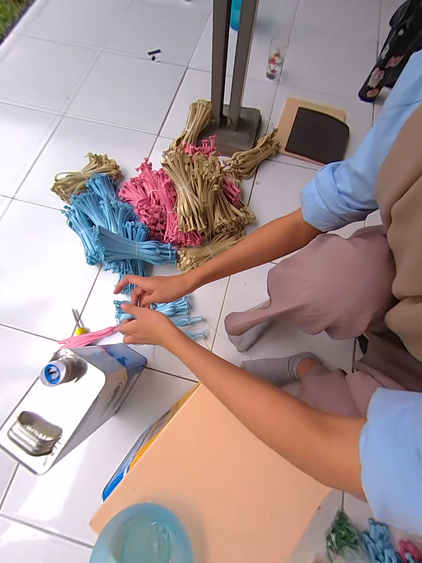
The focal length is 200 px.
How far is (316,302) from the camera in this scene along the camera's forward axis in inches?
8.93

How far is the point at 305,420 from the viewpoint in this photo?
19.5cm

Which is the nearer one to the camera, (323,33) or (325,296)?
(325,296)

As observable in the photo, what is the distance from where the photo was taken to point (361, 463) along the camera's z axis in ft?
0.509

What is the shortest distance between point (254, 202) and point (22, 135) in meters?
1.134

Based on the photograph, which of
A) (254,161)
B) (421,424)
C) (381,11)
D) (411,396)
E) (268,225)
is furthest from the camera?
(381,11)

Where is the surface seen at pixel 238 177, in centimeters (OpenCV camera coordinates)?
(9.5, -35.7, 70.4)

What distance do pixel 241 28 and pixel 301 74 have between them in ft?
2.308

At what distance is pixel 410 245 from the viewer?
154mm

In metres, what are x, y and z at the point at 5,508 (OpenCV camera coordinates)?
(-0.483, 0.533, 0.482)

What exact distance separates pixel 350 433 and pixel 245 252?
0.258 metres

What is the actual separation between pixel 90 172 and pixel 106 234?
309mm

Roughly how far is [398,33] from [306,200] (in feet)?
2.833

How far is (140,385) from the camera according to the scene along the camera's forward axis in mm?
560

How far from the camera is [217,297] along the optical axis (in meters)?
0.627

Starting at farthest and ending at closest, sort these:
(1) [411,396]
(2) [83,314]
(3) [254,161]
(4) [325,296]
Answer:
(3) [254,161] → (2) [83,314] → (4) [325,296] → (1) [411,396]

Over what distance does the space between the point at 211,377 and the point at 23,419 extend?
343 millimetres

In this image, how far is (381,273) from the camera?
0.205 meters

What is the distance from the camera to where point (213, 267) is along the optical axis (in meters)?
0.350

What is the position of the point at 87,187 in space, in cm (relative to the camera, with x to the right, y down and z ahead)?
(-40.5, -30.8, 67.0)

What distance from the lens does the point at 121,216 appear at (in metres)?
0.584

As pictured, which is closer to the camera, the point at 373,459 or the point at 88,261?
the point at 373,459

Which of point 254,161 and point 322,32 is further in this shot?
point 322,32
